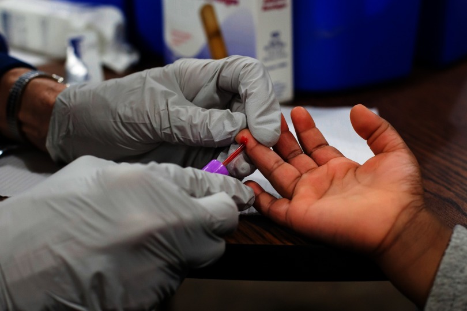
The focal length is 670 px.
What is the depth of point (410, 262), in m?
0.46
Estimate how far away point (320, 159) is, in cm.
53.4
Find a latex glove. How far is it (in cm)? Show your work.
Pixel: (167, 114)
Opposite edges: (49, 128), (276, 101)
Size in pixels = sqrt((276 - 49)^2 + (128 - 101)^2) = 229 px
Actual size: about 18.5 cm
Distance from the camera = focal length * actual size / size in pixels = 670 * 18.5 / 229 = 54.1 cm
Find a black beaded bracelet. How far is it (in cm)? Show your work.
Pixel: (17, 99)
Opposite edges: (8, 129), (37, 70)
Size in pixels = sqrt((37 - 8)^2 + (129 - 70)^2) = 66 px
Actual size: about 6.0 cm
Distance from the camera = focal length * actual size / size in pixels = 670 * 6.0 / 66 = 60.9 cm
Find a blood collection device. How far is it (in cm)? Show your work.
Pixel: (223, 165)
Opposite edges: (210, 171), (247, 141)
Size in pixels = sqrt((247 - 210)^2 + (171 - 141)^2) = 48 px
Actual size: about 3.7 cm
Distance from the camera = focal length * actual size / size in pixels = 670 * 3.7 / 48 = 51.6 cm
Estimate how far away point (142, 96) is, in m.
0.54
